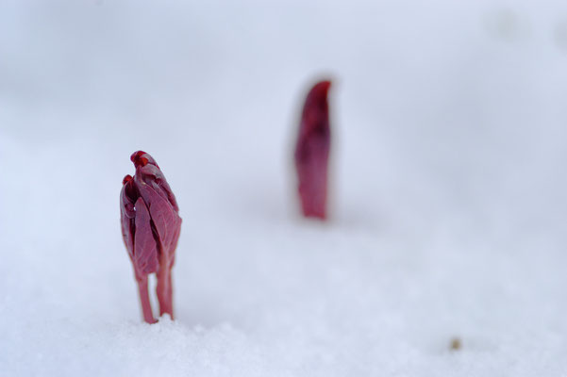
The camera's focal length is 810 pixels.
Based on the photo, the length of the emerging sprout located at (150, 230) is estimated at 0.063 metres.
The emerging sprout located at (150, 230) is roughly 0.022 metres across.
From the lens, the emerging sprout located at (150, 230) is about 0.299 metres away.
